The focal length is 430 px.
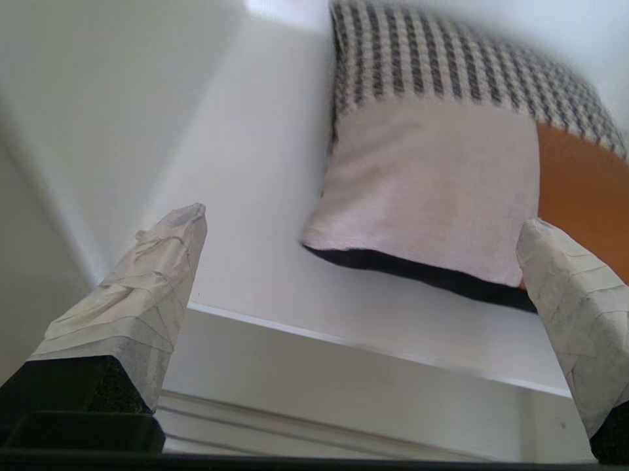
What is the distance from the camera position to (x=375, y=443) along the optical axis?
76.3 cm

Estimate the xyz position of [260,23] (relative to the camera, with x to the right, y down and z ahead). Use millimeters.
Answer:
(-71, -283, 575)

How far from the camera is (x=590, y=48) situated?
0.534 metres

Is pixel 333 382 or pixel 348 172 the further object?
pixel 333 382

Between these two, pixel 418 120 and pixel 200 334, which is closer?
pixel 418 120

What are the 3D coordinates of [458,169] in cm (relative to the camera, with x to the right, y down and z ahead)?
(13.8, -6.3, 40.5)

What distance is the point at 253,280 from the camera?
0.427 metres

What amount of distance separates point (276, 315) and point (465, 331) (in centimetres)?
20.5

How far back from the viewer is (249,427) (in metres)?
0.725

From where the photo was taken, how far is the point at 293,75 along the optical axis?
1.997 ft

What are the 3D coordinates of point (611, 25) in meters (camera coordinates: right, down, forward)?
(0.361, -0.256, 0.508)

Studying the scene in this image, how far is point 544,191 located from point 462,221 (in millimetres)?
115

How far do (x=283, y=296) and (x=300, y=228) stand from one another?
0.280ft

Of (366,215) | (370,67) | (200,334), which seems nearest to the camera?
(366,215)

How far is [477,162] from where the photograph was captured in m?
0.417

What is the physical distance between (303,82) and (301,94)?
27 millimetres

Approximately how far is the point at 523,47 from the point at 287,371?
25.25 inches

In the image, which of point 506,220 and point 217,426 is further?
point 217,426

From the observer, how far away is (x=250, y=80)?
582 millimetres

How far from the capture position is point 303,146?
0.540 meters

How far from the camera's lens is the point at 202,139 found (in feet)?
1.640

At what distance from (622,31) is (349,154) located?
1.272ft

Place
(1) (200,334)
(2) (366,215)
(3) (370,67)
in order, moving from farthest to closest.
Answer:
(1) (200,334) → (3) (370,67) → (2) (366,215)
